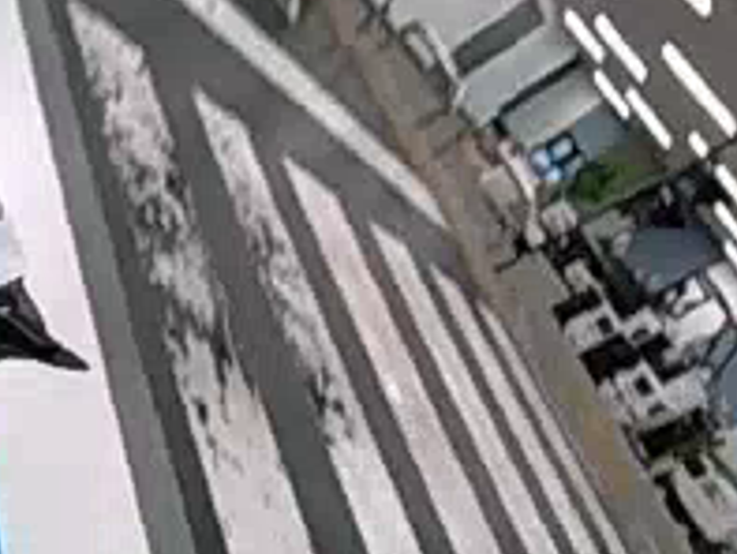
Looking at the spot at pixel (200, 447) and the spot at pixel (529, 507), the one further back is the spot at pixel (529, 507).
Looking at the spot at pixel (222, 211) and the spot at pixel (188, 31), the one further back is the spot at pixel (188, 31).
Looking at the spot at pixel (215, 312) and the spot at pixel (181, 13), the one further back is the spot at pixel (181, 13).
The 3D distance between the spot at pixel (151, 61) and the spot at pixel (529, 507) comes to 2.86 m.
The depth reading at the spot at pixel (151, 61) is 3.12 m.
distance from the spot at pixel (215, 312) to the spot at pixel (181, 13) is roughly 1.99 m
